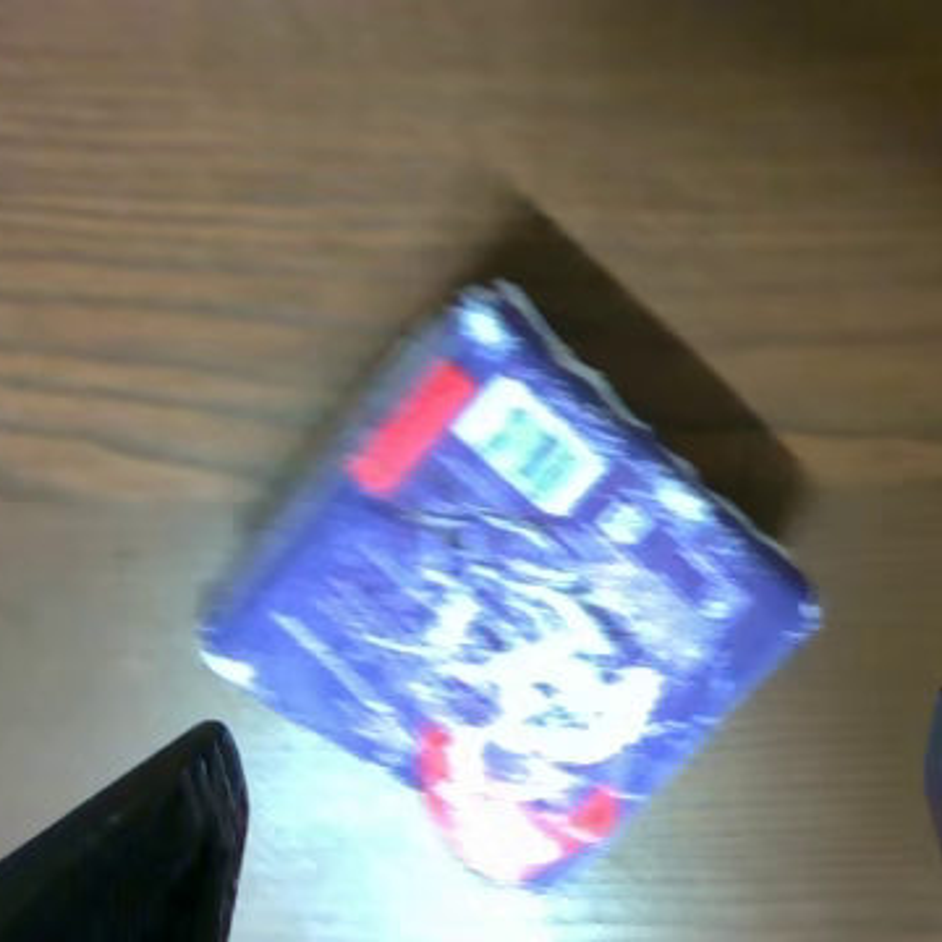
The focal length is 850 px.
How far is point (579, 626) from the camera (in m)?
0.218
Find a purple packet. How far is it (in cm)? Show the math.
Position in the image: (506, 605)
Edge pixels: (332, 446), (666, 775)
Size in pixels = √((666 - 332)² + (775 - 446)²) = 469 px
Physical size ≈ 12.5 cm
Depth = focal length · physical size / size in pixels = 850 · 12.5 / 469 = 22.7 cm
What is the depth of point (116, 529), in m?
0.266
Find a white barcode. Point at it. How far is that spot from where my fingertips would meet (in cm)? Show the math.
Where the fingertips would meet: at (558, 779), depth ≈ 9.5 cm
White barcode: at (506, 427), depth ≈ 21.2 cm
Forward = object depth - fingertip depth = 21.2 - 9.5 = 11.7 cm
Right of the fingertips ≈ -1.3 cm
Down from the fingertips ≈ -4.5 cm
Straight-line distance = √(forward² + right² + down²) = √(11.7² + (-1.3)² + (-4.5)²) = 12.6 cm
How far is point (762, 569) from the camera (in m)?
0.227
